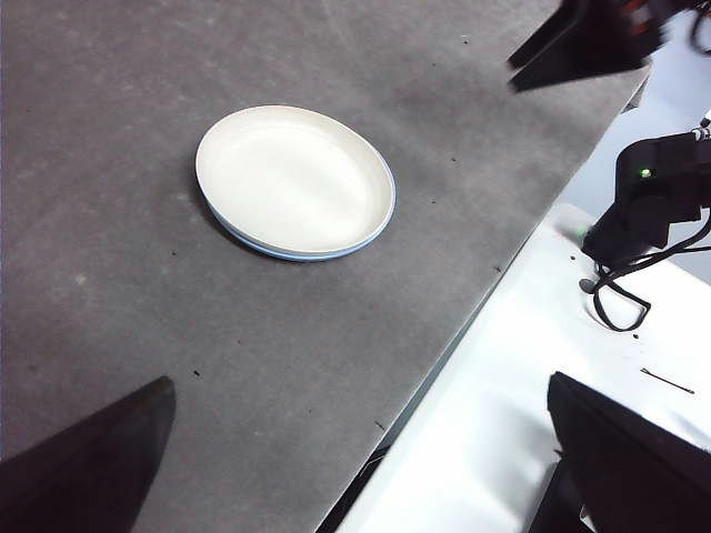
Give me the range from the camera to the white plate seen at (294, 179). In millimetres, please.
548
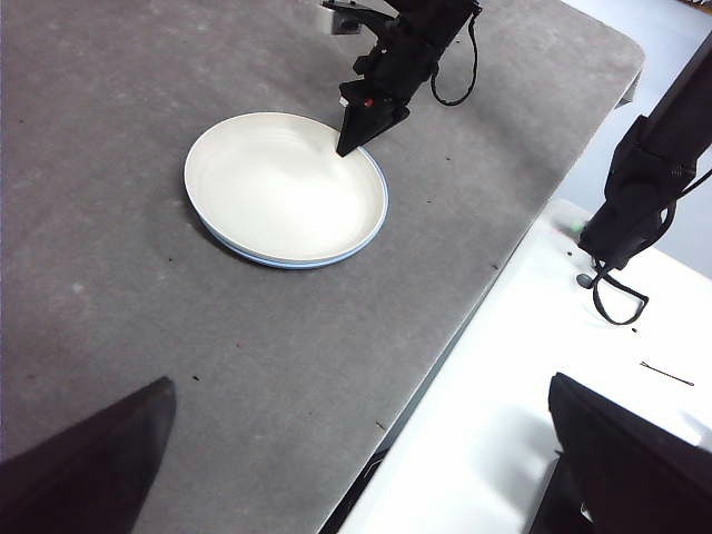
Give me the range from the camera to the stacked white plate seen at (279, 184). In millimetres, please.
545
